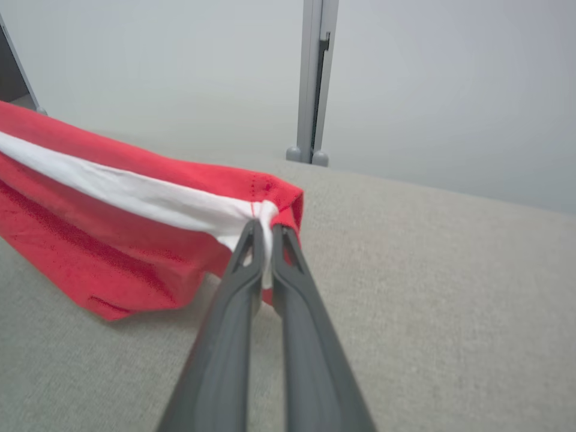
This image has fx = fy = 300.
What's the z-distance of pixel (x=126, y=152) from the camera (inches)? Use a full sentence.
Seen from the camera, pixel (x=126, y=152) lies at a depth of 5.7 inches.
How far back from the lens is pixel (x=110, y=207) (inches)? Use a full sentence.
Looking through the camera, pixel (x=110, y=207) is about 6.3 inches away.
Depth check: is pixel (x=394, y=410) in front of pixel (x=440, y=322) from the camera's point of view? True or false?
True
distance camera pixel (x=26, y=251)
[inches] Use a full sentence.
As far as I can tell, pixel (x=26, y=251) is 7.3 inches from the camera.
